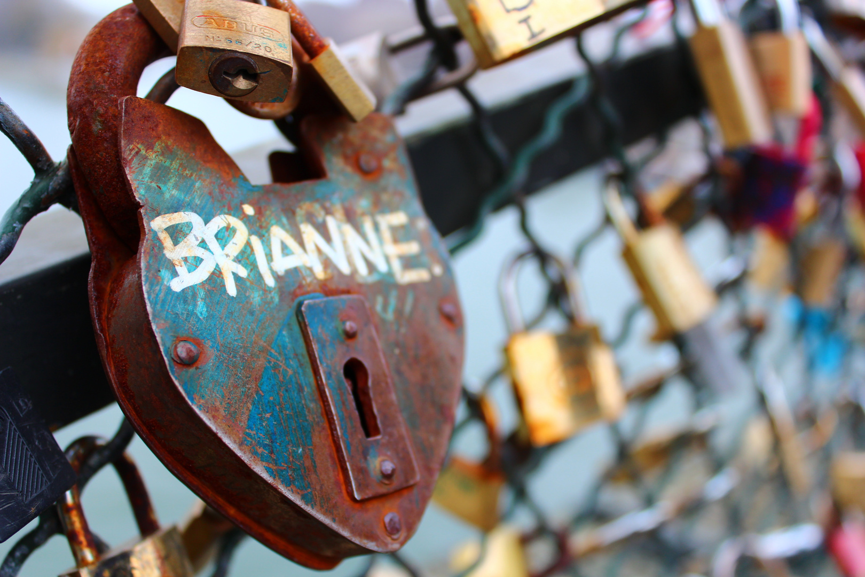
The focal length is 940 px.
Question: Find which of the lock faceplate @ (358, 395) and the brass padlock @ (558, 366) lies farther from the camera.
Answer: The brass padlock

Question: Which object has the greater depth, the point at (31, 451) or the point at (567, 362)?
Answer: The point at (567, 362)

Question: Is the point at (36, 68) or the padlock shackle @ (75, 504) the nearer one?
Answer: The padlock shackle @ (75, 504)

